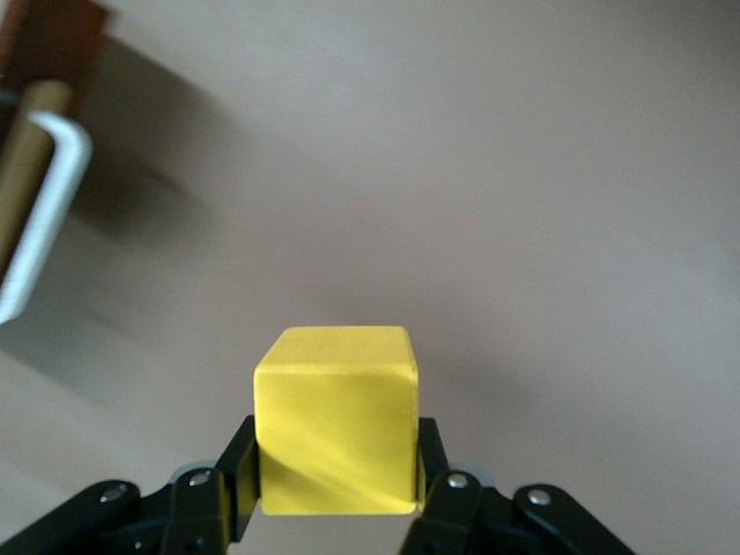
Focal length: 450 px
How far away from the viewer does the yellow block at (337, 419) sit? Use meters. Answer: 0.137 metres
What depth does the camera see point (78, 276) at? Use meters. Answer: 0.468 metres
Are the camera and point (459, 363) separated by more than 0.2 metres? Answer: yes
